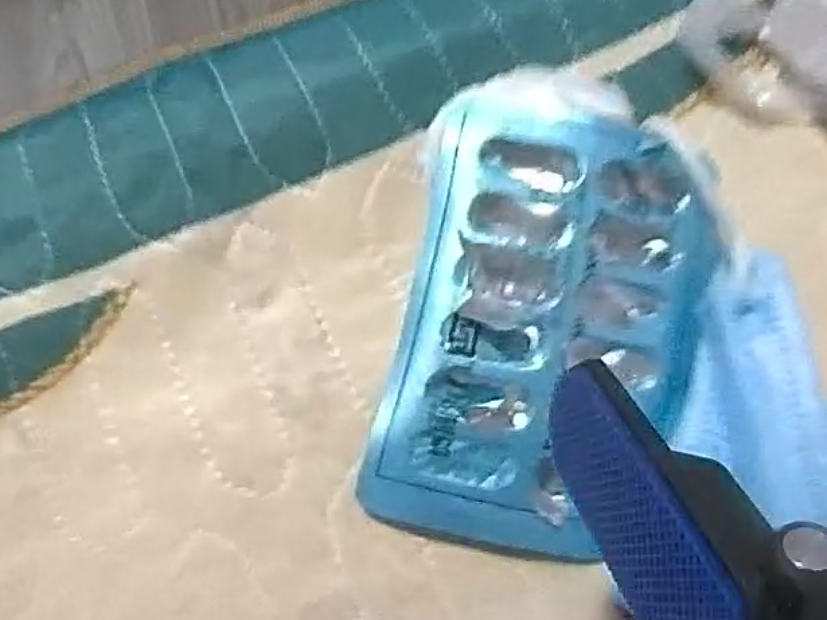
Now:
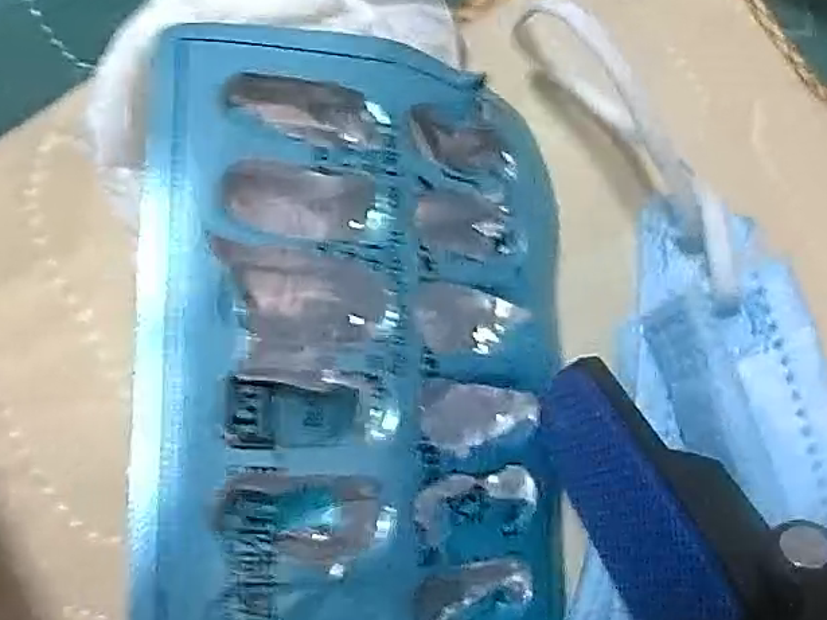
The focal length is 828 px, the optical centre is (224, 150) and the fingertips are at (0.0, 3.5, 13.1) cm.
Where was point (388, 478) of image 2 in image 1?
[533, 390]
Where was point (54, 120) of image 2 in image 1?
[389, 156]
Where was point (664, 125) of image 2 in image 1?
[749, 216]
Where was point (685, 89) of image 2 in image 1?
[775, 197]
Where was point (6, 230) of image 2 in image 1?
[348, 222]
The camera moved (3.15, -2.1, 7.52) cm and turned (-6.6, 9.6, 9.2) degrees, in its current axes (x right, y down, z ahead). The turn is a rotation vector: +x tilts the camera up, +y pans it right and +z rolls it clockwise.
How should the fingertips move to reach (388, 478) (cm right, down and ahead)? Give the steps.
Match in image 1: (533, 390)
Lens distortion: large, but it has little effect on this depth
Without the rotation = (533, 390) rotated by (6.6, -9.6, -9.2) degrees = (402, 243)
Shift in y = 243 - 478 = -235 px
Pixels from centre = 243 - 150 = 93 px
Depth = (focal length * move down - pixels from centre * move ahead) / shift = (828 * (-2.1) - 93 * 7.52) / (-235) = (-1738.8 - 699.36) / (-235) = -2438.16 / (-235) = 10.4 cm
Right of the camera ≈ 2.2 cm
Down from the camera ≈ 4.4 cm
From the fingertips = (right, down, depth) - fingertips = (2.2, 4.4, 10.4) - (0.0, 3.5, 13.1) = (2.2, 0.9, -2.7) cm
Between the fingers? maybe
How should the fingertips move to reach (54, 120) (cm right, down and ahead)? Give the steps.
Match in image 1: (389, 156)
Lens distortion: small
Without the rotation = (389, 156) rotated by (6.6, -9.6, -9.2) degrees = (240, 46)
Shift in x = 240 - 54 = 186 px
Pixels from centre = 240 - 224 = 16 px
Depth = (focal length * move right - pixels from centre * move ahead) / shift = (828 * 3.15 - 16 * 7.52) / 186 = (2608.2 - 120.32) / 186 = 2487.88 / 186 = 13.4 cm
Right of the camera = (x - centre x) * depth / focal length = (54 - 224) * 13.4 / 828 = -2.8 cm
Down from the camera = (y - centre y) * depth / focal length = (120 - 150) * 13.4 / 828 = -0.5 cm
From the fingertips = (right, down, depth) - fingertips = (-2.8, -0.5, 13.4) - (0.0, 3.5, 13.1) = (-2.8, -4.0, 0.3) cm
Between the fingers? no
